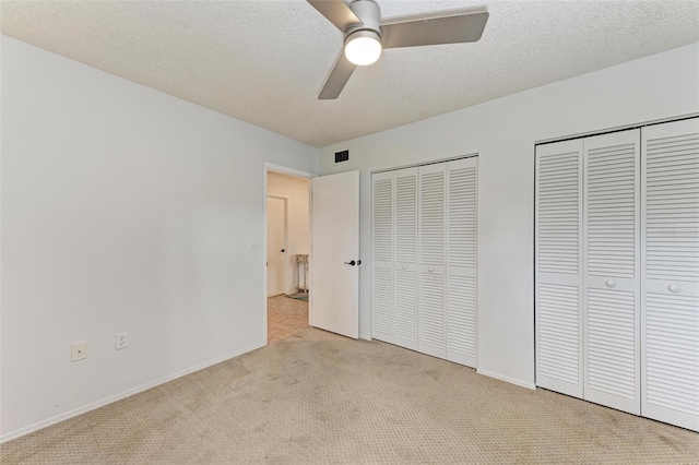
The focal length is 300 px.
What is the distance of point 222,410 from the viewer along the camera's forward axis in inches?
78.7

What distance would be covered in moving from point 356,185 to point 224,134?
56.2 inches

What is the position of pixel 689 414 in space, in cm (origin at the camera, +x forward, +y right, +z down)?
(179, 205, 110)

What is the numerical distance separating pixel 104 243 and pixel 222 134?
4.39ft

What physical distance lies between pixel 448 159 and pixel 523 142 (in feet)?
2.09

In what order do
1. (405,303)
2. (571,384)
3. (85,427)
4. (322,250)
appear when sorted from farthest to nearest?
(322,250)
(405,303)
(571,384)
(85,427)

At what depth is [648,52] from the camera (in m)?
1.85

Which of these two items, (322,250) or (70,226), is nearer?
(70,226)

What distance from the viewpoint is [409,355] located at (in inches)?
116

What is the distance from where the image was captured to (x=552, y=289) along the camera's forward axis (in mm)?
2254

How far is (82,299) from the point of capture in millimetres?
1983

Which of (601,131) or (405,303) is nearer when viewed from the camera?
(601,131)

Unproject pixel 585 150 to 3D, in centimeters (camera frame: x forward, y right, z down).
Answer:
(213, 170, -59)

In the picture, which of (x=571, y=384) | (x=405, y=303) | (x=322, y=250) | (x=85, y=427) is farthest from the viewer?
(x=322, y=250)

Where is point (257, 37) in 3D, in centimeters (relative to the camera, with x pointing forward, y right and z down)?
(169, -53, -111)

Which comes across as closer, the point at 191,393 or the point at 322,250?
the point at 191,393

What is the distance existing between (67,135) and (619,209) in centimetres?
369

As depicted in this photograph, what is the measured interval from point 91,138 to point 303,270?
421 cm

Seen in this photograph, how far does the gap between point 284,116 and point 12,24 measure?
1711 millimetres

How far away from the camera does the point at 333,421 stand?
1.89 m

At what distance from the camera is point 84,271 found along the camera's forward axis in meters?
1.99

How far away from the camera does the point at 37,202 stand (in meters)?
1.81

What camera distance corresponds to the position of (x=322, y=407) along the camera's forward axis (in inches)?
80.4
